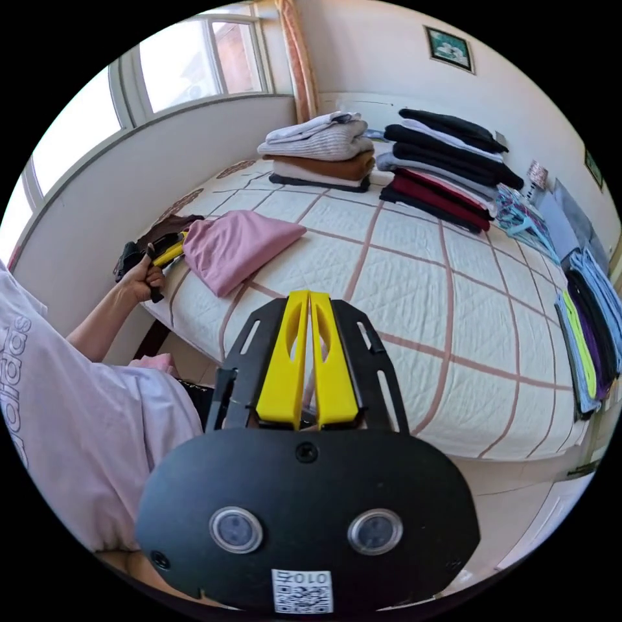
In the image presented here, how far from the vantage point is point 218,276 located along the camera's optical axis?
32.5 centimetres

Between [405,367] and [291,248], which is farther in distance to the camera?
[291,248]

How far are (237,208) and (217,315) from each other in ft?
1.413

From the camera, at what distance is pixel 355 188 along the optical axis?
0.496m

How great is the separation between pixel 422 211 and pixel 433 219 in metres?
0.044

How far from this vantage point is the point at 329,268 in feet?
1.118

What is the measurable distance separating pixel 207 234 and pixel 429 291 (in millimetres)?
524

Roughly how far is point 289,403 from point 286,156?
0.710 m

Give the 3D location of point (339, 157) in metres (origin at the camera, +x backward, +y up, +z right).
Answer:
(-0.422, 0.492, 0.086)

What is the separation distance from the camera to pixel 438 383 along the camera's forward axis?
0.743 feet

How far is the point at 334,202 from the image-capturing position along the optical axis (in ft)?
1.559

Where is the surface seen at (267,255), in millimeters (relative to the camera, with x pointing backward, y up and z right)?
(-351, 130, -89)

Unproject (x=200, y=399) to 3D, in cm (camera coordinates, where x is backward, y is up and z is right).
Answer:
(-29.3, -15.4, -21.3)

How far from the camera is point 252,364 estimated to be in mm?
76

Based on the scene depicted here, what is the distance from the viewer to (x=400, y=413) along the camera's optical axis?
2.37 inches

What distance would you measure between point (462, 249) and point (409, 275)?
22.3 cm

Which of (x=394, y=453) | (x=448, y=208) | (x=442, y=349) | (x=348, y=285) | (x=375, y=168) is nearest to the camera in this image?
(x=394, y=453)

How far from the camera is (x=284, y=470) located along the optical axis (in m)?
0.041

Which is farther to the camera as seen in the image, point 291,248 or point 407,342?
point 291,248

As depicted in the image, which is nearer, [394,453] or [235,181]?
[394,453]

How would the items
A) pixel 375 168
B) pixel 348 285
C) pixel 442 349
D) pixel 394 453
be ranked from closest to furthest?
pixel 394 453 → pixel 442 349 → pixel 348 285 → pixel 375 168

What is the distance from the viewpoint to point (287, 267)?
352 millimetres

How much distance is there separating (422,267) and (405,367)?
8.36 inches
